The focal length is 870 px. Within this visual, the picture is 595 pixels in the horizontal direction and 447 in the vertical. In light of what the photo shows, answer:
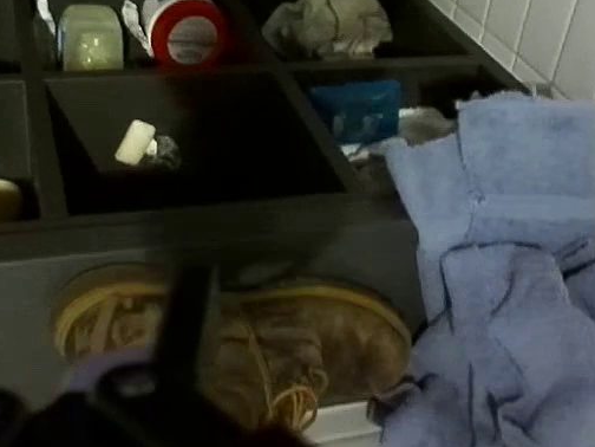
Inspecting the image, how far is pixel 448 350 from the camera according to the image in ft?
2.392

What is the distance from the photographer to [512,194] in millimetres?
708

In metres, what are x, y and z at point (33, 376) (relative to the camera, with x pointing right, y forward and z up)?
(-0.199, 0.656, -0.115)

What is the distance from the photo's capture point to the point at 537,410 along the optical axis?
65.7 cm

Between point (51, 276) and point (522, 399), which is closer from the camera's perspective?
point (51, 276)

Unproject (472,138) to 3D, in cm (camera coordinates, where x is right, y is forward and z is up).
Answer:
(14.5, 71.6, 7.0)

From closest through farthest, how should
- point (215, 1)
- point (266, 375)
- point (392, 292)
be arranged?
point (266, 375) < point (392, 292) < point (215, 1)

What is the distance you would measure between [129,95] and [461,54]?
14.86 inches

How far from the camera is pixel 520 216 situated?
0.705 metres

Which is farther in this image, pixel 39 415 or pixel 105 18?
pixel 105 18

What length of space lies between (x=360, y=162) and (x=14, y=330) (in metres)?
0.415

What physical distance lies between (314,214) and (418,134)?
29.6cm

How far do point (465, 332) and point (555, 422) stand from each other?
9.4 centimetres

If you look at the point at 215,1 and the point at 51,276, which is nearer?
the point at 51,276

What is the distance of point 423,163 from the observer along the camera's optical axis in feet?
2.338

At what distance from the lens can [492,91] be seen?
37.10 inches

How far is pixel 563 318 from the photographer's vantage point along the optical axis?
0.639 metres

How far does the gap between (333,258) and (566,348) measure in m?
0.188

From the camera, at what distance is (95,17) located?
103.9 cm

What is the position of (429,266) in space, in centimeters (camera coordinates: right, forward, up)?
(10.7, 70.4, -3.5)

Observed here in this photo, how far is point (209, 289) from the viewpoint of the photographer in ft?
0.478

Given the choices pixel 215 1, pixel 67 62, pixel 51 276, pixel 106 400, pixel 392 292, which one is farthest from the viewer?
pixel 215 1

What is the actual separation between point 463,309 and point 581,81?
30.2 cm
